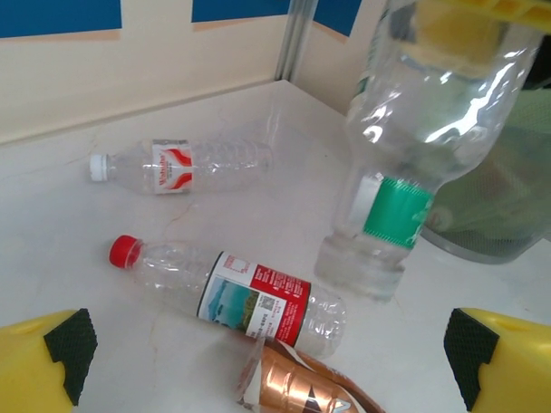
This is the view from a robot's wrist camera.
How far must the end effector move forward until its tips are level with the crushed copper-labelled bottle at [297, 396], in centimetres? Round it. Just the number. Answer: 10
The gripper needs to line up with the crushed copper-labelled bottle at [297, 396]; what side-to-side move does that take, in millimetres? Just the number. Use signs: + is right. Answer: 24
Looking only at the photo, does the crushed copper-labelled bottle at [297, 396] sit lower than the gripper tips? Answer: Yes.
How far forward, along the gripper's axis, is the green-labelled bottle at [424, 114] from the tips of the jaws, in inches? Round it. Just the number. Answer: 3
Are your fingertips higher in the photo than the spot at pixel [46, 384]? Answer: Yes.
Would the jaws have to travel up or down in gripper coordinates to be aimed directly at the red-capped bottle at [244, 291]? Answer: down
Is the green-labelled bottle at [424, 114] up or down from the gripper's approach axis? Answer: up
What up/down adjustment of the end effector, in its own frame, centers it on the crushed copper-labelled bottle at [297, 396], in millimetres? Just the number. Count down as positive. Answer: 167
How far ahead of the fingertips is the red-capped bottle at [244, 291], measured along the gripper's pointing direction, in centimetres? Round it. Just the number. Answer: 18
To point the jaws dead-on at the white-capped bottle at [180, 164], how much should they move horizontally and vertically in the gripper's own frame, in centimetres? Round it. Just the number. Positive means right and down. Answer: [-10, 8]
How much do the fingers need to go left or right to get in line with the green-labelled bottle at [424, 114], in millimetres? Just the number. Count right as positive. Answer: 66
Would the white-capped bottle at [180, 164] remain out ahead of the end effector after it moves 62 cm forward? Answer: No.
